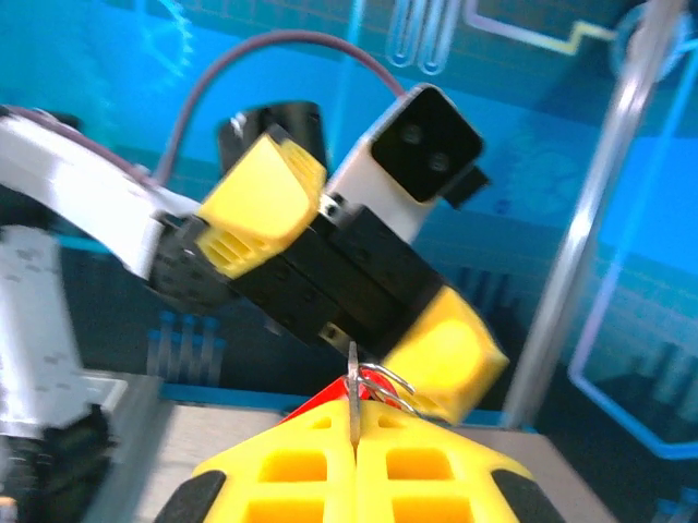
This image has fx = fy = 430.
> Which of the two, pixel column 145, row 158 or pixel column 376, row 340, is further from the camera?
Pixel column 145, row 158.
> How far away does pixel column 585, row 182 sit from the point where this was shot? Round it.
About 80 cm.
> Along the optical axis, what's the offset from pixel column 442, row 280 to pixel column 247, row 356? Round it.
About 59 cm.
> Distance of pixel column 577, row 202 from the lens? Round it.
About 81 cm.
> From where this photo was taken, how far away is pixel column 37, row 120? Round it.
About 36 cm.
